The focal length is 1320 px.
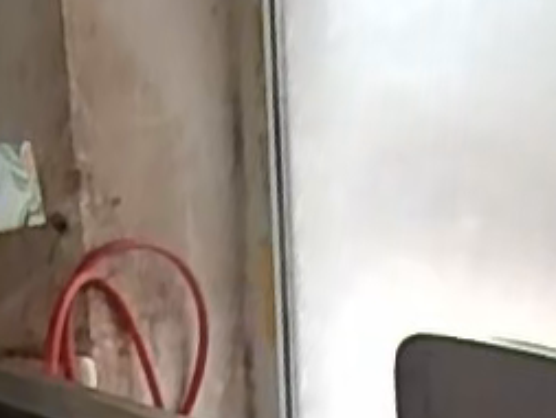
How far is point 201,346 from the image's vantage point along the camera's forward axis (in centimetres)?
192.7

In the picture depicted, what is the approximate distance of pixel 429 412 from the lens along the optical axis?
1637mm

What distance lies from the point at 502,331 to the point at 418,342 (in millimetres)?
151

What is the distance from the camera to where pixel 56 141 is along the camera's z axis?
5.934ft

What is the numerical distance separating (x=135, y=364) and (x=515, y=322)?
54.3 centimetres

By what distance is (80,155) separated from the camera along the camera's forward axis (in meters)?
1.772

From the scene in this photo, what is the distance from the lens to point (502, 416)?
5.116ft

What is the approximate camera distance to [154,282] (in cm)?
189.3

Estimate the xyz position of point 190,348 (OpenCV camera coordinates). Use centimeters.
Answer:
(-12.7, 20.3, 190.5)

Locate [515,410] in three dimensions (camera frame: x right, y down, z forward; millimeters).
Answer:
(280, 237, 1536)

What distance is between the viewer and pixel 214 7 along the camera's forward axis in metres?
1.932

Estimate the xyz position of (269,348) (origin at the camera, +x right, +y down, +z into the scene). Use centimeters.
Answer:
(-1.3, 20.8, 195.9)

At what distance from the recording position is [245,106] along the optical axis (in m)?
1.897

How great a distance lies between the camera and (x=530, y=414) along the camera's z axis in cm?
153.2
